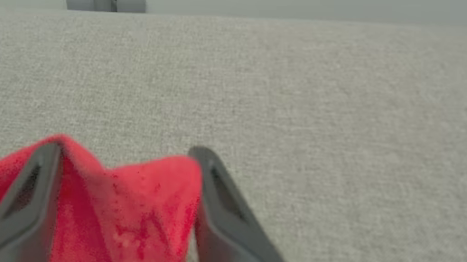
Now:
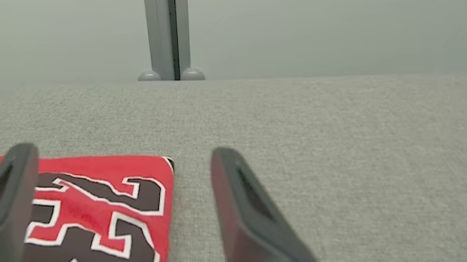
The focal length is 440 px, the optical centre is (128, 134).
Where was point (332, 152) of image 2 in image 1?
[240, 150]
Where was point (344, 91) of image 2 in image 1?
[284, 48]
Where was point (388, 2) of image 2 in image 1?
out of view
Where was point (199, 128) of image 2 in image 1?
[68, 94]
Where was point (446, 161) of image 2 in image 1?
[400, 178]
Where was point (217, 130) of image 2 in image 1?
[91, 100]
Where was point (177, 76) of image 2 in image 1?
out of view
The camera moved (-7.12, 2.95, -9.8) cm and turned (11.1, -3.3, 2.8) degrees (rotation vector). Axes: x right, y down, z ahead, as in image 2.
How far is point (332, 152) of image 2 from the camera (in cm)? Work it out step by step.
In image 1: (240, 150)
Lens distortion: small
With the camera's turn undone = (240, 150) rotated by (-11.1, 3.3, -2.8) degrees = (274, 232)
Parallax in y = 232 - 152 = 80 px
Pixels from centre = 232 - 134 = 98 px
Depth = (focal length * move down - pixels from centre * move ahead) / parallax = (440 * 2.95 - 98 * (-9.8)) / 80 = (1298 - (-960.4)) / 80 = 2258.4 / 80 = 28.2 cm
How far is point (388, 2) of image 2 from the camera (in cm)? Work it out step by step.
In image 1: out of view, so can't triangulate
Depth ≈ 59.5 cm
